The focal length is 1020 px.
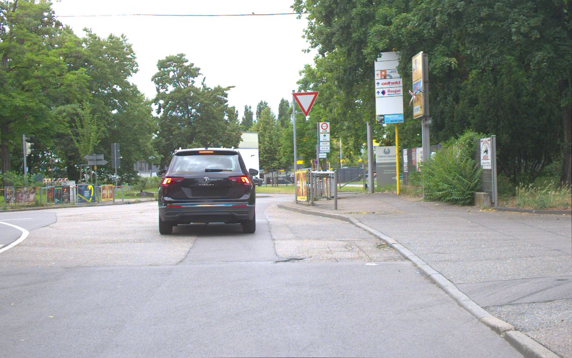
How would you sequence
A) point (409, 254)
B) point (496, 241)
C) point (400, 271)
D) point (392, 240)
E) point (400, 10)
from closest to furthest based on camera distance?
point (400, 271), point (409, 254), point (496, 241), point (392, 240), point (400, 10)

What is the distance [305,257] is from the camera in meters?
14.6

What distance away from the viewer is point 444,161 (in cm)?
2629

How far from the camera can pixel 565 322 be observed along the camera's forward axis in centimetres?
845

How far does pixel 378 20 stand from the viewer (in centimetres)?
3502

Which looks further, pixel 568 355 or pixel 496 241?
pixel 496 241

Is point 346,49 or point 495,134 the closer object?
point 495,134

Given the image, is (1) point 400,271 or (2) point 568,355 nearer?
(2) point 568,355

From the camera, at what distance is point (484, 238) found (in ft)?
54.2

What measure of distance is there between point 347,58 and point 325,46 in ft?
6.01

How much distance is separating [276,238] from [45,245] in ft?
13.1

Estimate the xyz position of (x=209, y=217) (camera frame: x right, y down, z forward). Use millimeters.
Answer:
(-1317, 748, 18128)

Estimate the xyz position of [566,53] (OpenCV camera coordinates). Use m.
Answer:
(6.17, -2.64, 22.31)

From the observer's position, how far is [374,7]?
114 ft

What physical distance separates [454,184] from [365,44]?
564 inches

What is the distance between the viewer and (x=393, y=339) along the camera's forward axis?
835 centimetres

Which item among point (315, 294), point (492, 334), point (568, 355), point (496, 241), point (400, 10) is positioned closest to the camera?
point (568, 355)

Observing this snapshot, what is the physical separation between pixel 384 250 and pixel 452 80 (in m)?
22.6

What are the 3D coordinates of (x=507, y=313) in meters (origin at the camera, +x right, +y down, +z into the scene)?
(2.03, 1.25, 9.28)

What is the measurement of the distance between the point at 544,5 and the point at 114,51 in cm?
5529

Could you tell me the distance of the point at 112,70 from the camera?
233ft

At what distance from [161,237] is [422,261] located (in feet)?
21.3

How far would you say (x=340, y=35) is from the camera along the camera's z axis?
128 ft
